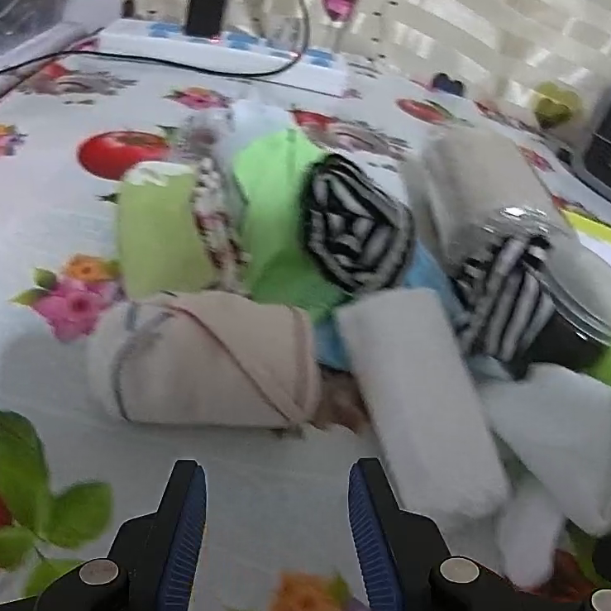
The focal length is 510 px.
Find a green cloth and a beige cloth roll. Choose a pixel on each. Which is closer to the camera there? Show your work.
Green cloth: at (161, 253), depth ≈ 21.1 cm
Beige cloth roll: at (198, 357), depth ≈ 16.3 cm
Depths: 16.3 < 21.1
Closer: beige cloth roll
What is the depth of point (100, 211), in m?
0.267
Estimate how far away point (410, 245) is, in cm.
21.9
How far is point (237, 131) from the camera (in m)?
0.252
